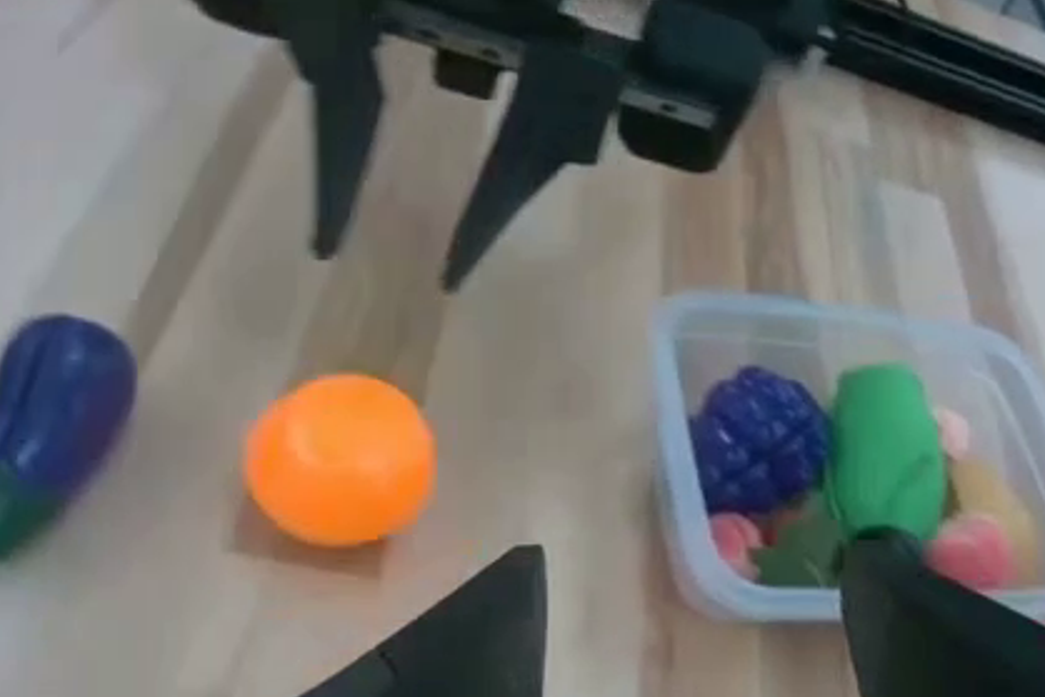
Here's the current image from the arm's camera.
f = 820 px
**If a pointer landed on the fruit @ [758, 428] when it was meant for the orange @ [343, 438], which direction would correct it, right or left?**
Left

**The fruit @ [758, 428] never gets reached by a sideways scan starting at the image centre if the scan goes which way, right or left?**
Left

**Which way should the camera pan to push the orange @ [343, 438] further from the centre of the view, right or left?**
Right

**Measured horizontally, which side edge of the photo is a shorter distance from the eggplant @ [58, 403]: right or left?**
Left

